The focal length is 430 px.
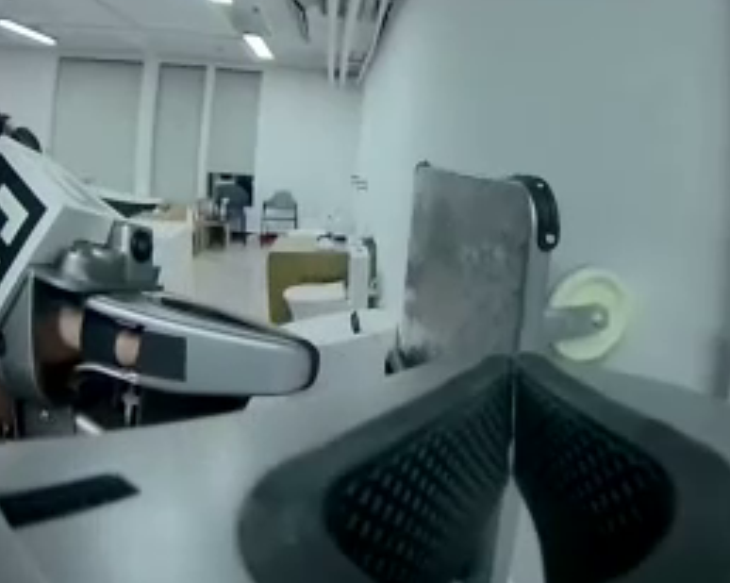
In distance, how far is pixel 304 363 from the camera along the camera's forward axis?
8.24 inches

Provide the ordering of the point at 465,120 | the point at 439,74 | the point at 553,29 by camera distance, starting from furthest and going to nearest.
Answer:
the point at 439,74 → the point at 465,120 → the point at 553,29

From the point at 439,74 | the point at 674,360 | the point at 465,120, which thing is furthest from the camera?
the point at 439,74

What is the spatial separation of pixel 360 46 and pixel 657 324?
354.6 centimetres

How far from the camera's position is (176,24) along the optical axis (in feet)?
11.96

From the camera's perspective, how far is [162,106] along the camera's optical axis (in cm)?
408.3

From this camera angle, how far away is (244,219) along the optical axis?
174.88 inches

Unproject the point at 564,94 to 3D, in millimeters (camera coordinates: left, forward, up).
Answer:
(-330, 614, 326)

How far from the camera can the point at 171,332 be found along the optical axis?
0.631 ft

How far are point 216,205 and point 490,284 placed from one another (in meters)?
4.30

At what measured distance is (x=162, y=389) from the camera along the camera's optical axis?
19.5 cm

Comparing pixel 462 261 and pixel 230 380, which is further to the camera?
pixel 462 261

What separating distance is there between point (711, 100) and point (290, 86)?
4275 mm

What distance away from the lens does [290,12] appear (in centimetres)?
325.7

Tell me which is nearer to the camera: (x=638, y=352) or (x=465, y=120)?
(x=638, y=352)

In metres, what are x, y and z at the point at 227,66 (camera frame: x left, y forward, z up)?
(1.479, 3.961, 2.095)

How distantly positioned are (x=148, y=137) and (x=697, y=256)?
474.9cm

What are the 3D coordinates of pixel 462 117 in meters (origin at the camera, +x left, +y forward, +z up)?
(-0.278, 1.194, 0.517)

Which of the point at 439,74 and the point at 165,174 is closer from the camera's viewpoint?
the point at 439,74

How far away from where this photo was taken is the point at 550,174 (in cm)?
69.0

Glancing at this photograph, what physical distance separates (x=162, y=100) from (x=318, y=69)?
1610mm

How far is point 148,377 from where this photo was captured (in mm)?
193

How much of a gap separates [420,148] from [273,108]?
2.83m
